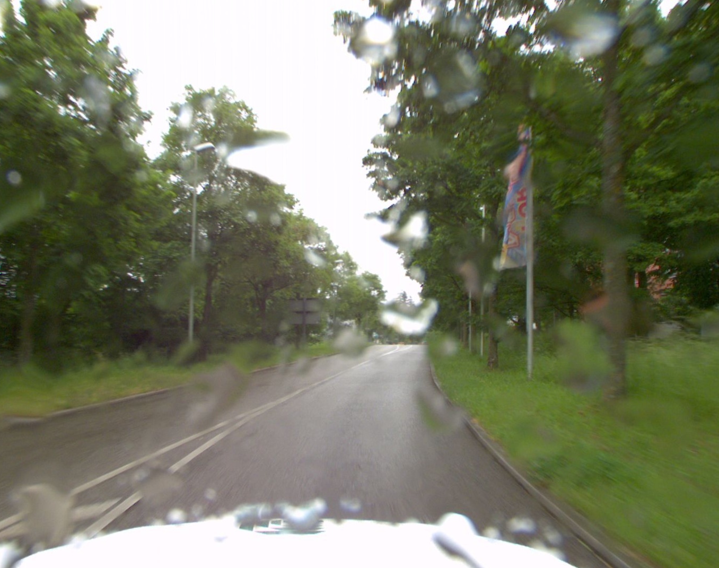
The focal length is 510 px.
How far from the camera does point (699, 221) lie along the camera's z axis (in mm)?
18996

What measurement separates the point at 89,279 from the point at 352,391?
11565 mm

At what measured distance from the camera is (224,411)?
31.1 feet

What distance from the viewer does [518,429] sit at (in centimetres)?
674

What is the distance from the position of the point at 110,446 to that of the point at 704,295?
3496 cm

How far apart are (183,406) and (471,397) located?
5.70 m

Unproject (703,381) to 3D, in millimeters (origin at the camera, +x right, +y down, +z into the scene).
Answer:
(4339, 1284, 7436)

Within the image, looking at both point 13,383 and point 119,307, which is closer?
point 13,383

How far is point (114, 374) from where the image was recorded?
46.7 feet

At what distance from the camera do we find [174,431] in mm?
7249

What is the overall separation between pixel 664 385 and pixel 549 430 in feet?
7.60

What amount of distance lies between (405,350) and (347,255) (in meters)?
20.8

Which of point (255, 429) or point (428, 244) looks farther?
point (428, 244)

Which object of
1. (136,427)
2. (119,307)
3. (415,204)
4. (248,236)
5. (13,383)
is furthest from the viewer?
(119,307)

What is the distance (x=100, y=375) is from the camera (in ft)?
47.6

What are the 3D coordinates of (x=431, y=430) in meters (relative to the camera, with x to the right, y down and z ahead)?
(1.00, 2.16, 7.75)

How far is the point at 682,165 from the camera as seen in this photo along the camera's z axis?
9.45 metres

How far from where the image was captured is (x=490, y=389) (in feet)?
36.1

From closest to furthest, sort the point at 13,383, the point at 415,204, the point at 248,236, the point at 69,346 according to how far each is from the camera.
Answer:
the point at 13,383 → the point at 415,204 → the point at 248,236 → the point at 69,346

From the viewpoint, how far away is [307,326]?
43823mm

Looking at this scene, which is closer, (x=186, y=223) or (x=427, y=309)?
(x=186, y=223)

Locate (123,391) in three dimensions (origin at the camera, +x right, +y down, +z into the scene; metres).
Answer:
(-5.69, 2.54, 11.42)

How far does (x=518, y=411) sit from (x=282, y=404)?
4715 millimetres
